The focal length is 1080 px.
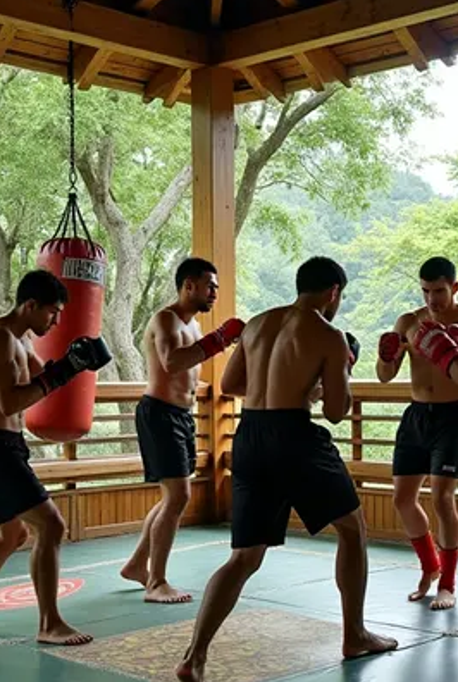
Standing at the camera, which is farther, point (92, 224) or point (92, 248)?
point (92, 224)

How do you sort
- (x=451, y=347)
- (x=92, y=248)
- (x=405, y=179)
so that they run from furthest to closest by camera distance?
1. (x=405, y=179)
2. (x=92, y=248)
3. (x=451, y=347)

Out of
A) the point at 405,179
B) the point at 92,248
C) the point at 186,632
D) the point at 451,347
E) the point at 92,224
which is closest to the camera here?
the point at 451,347

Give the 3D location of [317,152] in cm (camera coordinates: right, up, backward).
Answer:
(124, 264, -1510)

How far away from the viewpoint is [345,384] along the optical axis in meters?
4.05

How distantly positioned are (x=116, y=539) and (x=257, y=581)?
184cm

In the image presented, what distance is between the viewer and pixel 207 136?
8229mm

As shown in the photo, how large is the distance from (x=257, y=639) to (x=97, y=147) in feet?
34.7

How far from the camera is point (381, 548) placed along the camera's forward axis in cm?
723

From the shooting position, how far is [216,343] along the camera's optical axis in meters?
4.68

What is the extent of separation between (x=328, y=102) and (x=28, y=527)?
427 inches

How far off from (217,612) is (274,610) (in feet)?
4.95

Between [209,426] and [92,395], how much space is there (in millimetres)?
2329

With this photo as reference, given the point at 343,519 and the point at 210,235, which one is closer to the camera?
the point at 343,519

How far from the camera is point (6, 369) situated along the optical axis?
4495 mm

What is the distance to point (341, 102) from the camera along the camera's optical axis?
576 inches

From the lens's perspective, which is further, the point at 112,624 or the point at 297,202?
the point at 297,202

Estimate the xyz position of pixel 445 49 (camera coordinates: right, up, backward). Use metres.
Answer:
(1.53, 2.07, -7.65)

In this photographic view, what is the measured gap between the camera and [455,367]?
3922 millimetres

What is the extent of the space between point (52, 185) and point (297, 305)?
33.5 feet

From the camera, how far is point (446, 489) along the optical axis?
211 inches

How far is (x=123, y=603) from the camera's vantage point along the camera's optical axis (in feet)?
18.0

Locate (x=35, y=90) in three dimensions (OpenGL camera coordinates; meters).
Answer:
(-2.40, 3.10, -13.39)
